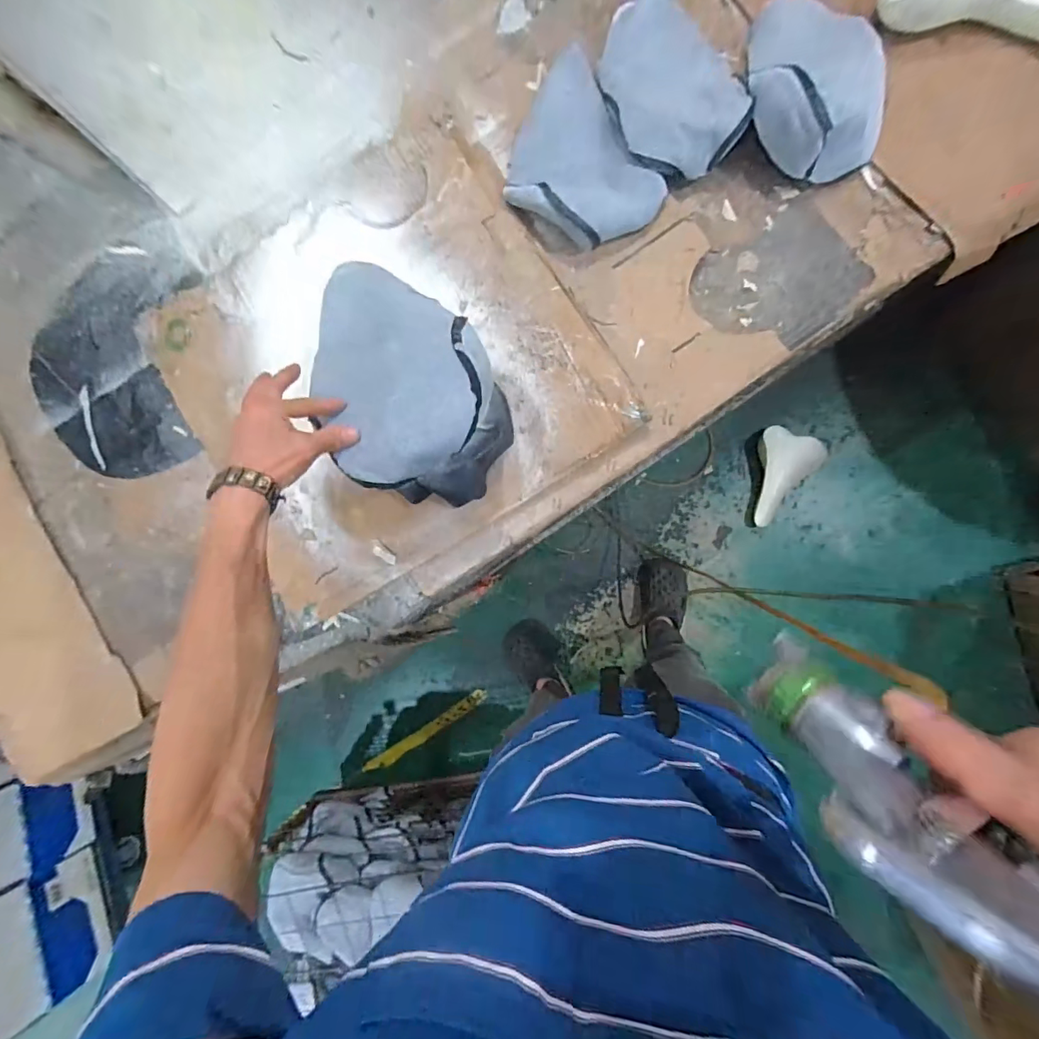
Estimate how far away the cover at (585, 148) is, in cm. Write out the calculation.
Endpoints: (551, 64), (651, 223)
True size ≈ 25.0 cm
Apparent size = √((651 − 551)² + (223 − 64)²) = 188 px
Focal length ≈ 480 px
Distance = focal length × true size ÷ apparent size = 480 × 25.0 ÷ 188 = 63.8 cm
